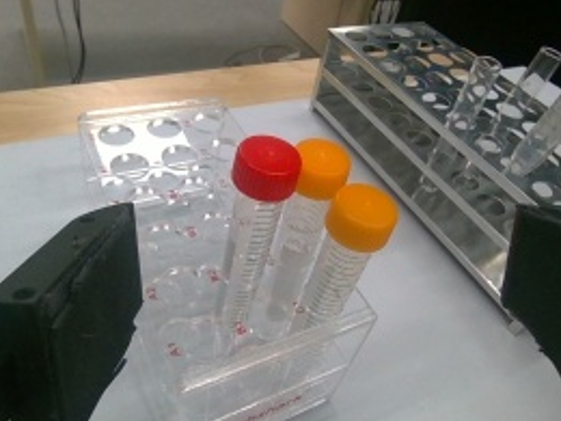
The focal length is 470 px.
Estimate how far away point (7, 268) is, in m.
0.25
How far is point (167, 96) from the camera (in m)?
0.43
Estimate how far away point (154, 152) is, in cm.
22.6
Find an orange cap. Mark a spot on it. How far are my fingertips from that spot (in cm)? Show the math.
Where the fingertips would meet: at (315, 230), depth ≈ 11.2 cm
Orange cap: at (361, 216), depth ≈ 14.0 cm
Forward = object depth - fingertip depth = 14.0 - 11.2 = 2.8 cm
Right of the fingertips ≈ 1.6 cm
Down from the fingertips ≈ -0.4 cm
Straight-line distance = √(forward² + right² + down²) = √(2.8² + 1.6² + (-0.4)²) = 3.2 cm
